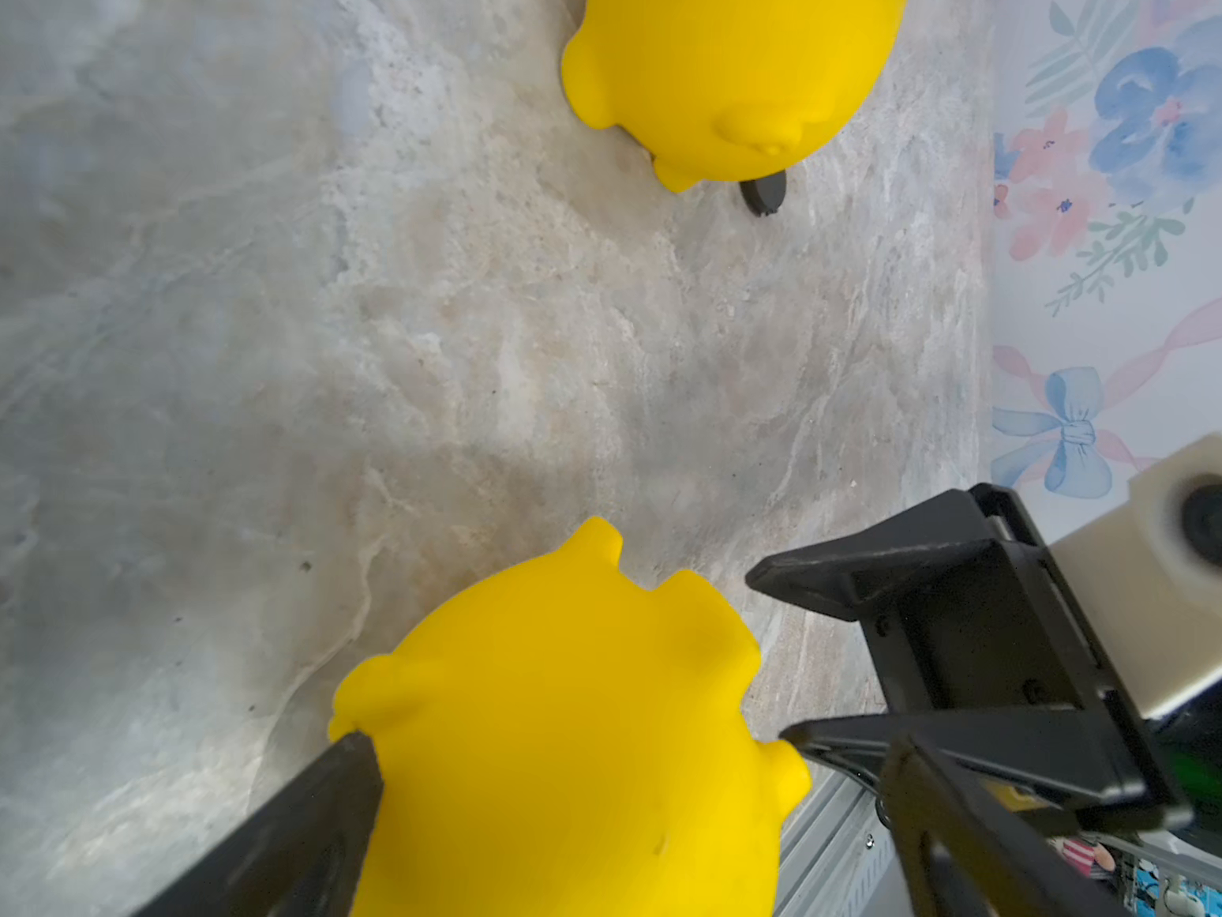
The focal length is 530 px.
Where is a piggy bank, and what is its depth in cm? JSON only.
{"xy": [732, 62], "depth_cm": 14.9}
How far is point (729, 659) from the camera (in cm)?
11.2
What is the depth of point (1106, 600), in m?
0.157
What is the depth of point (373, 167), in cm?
14.7
